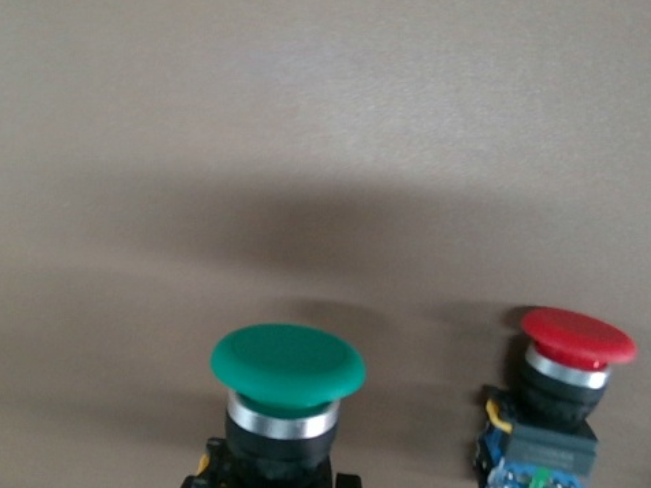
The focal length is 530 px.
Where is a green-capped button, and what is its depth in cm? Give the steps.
Position in the image: (293, 368)
Edge pixels: (215, 348), (360, 386)
Apparent size = sqrt((360 - 215)^2 + (386 - 348)^2) = 150 px
True size: about 3.9 cm
Depth = focal length * true size / apparent size = 530 * 3.9 / 150 = 13.8 cm
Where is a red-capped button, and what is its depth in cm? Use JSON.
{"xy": [572, 339], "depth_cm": 18.4}
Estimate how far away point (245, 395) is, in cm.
13.3
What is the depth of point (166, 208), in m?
0.21
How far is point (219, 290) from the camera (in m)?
0.22
